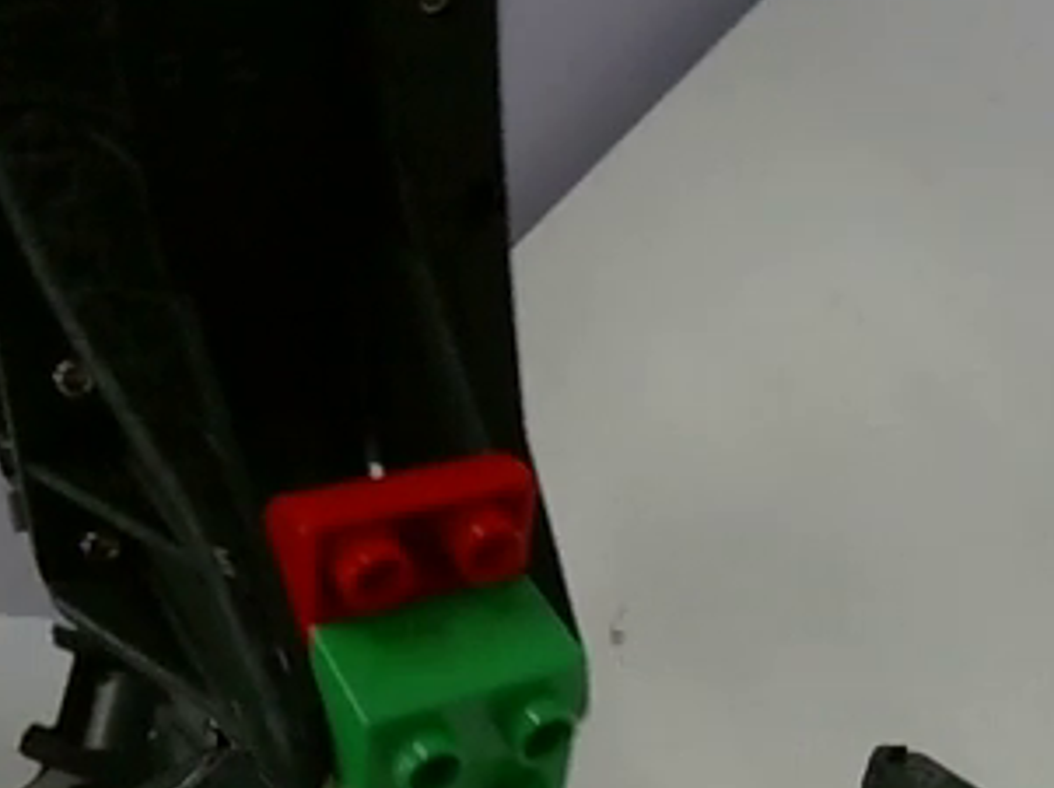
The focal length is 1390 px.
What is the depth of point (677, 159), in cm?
69.3
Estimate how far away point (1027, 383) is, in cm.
48.5
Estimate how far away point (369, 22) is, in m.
0.207
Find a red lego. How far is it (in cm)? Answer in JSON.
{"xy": [400, 537], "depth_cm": 17.6}
